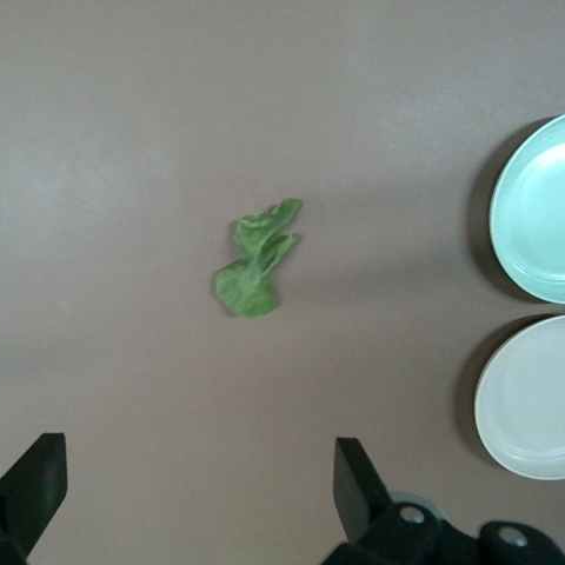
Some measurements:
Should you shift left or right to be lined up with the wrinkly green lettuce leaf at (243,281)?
right
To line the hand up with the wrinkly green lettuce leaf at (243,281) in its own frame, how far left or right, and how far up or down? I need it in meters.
right 0.023 metres, up 0.041 metres
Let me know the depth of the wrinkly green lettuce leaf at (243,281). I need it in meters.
0.465 metres
